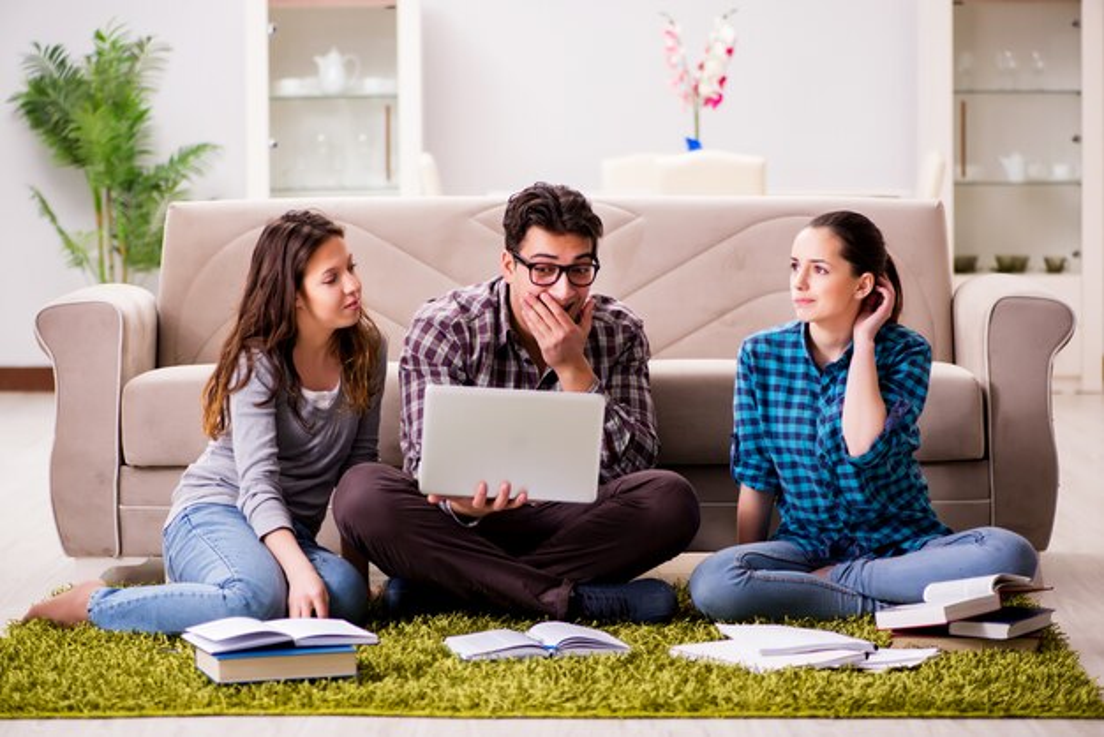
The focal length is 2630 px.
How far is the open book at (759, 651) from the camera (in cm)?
366.4
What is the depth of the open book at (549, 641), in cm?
373.5
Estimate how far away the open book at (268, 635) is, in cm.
348.4
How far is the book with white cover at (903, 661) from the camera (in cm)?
363.0
